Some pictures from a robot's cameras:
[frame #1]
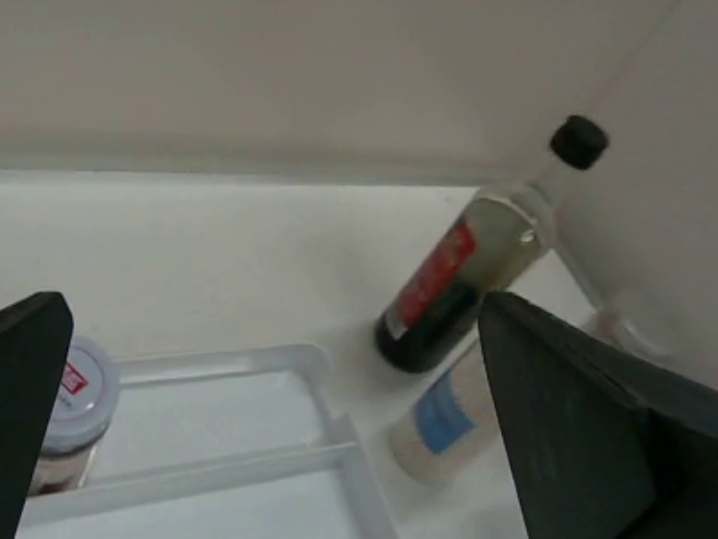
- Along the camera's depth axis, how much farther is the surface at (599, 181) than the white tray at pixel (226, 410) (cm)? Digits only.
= 32.9
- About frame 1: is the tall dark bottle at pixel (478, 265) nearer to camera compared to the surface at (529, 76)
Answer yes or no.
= Yes
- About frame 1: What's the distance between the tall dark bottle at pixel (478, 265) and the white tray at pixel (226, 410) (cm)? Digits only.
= 20.5
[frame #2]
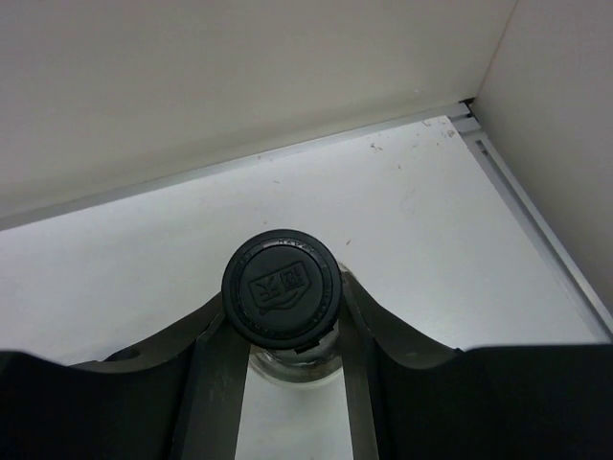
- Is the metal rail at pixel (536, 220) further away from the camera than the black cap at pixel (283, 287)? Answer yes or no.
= Yes
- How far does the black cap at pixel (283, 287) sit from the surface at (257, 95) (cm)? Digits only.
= 36.5
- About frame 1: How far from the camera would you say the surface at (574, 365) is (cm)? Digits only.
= 10.4
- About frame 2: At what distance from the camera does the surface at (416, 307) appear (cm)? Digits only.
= 37.5
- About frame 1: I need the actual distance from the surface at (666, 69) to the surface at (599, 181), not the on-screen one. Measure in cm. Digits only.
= 14.0
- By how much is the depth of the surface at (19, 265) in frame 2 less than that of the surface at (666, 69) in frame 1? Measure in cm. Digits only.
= 33.5
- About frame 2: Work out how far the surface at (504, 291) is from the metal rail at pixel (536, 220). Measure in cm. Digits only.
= 10.7
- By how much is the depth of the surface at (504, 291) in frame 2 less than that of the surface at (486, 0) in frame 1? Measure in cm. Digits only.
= 24.4
